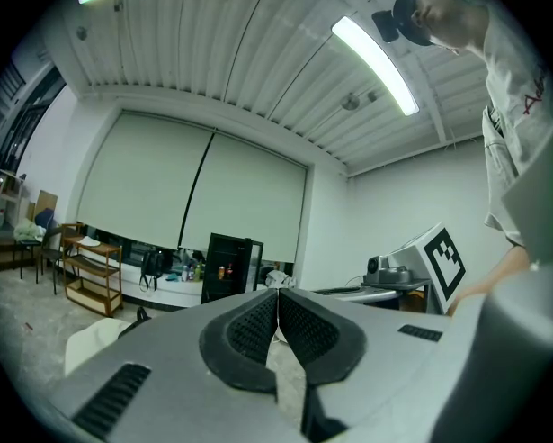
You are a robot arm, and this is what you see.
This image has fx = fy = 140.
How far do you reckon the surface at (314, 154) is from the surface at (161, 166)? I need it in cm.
About 238.2 centimetres.
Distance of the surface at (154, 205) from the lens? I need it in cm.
The depth is 135.7 centimetres.
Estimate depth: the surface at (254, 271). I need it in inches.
Roughly 59.3 inches from the viewpoint.
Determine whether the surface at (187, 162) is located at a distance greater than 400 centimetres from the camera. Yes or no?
no
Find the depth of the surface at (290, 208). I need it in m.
I'd estimate 2.230 metres.
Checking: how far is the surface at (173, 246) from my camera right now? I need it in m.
Maybe 1.443 metres.
